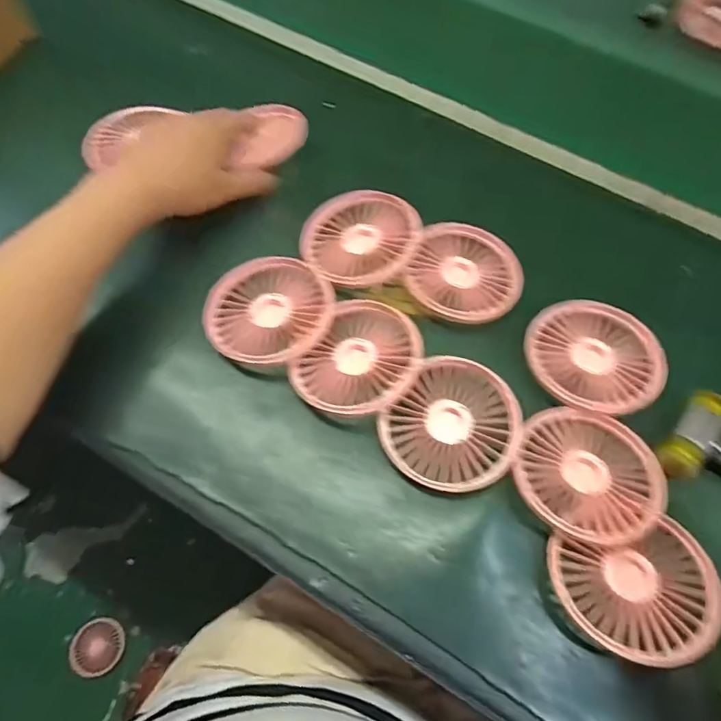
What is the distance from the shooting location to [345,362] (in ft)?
1.142

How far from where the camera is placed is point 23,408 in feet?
0.945

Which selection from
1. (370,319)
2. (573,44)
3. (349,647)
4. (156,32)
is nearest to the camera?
(370,319)

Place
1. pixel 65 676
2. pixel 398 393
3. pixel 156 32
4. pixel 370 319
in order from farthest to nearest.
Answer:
pixel 65 676 > pixel 156 32 > pixel 370 319 > pixel 398 393

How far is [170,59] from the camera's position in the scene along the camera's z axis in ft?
1.704

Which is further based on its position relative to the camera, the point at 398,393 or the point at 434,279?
the point at 434,279

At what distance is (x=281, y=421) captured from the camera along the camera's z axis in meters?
0.344

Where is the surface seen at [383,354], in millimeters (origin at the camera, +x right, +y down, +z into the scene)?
(16, -4, 349)

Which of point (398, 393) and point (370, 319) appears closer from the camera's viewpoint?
point (398, 393)

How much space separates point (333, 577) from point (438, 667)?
3.04 inches

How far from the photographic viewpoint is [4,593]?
882 millimetres

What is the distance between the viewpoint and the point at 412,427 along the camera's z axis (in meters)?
0.334

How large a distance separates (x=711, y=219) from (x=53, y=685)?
1.157m

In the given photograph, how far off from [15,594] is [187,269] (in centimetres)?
81.1

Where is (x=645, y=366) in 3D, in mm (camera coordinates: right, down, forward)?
(196, 4, 349)

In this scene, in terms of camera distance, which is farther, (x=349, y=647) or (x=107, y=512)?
(x=107, y=512)

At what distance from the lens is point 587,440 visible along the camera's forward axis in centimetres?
33.8

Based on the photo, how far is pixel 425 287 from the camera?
1.254ft

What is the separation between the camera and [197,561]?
962mm

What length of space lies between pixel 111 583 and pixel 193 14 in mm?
924

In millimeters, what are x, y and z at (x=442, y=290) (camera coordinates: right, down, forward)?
(62, -53, 384)

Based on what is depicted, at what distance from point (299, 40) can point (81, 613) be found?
982 millimetres

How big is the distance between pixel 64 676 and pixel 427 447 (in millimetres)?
933
